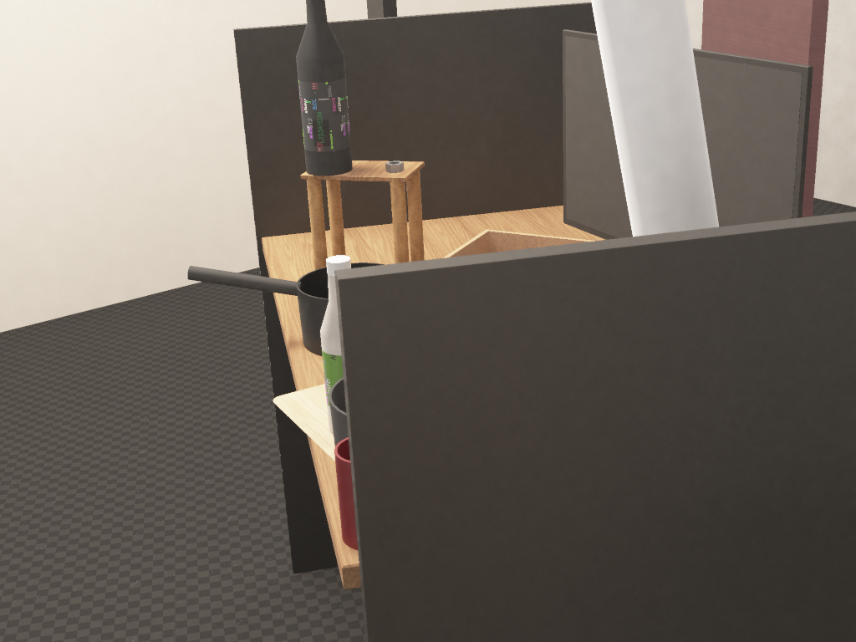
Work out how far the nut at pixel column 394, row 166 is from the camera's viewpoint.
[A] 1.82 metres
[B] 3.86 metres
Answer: A
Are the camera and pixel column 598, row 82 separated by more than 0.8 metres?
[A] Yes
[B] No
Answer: A
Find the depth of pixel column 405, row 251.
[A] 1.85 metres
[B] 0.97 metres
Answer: A
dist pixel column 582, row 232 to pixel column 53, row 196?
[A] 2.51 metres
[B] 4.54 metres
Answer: A
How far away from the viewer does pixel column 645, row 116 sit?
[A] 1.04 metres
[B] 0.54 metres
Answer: A
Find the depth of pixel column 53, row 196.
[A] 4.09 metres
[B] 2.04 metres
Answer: A
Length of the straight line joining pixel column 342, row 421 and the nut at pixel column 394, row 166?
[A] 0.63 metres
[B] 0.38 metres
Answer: A
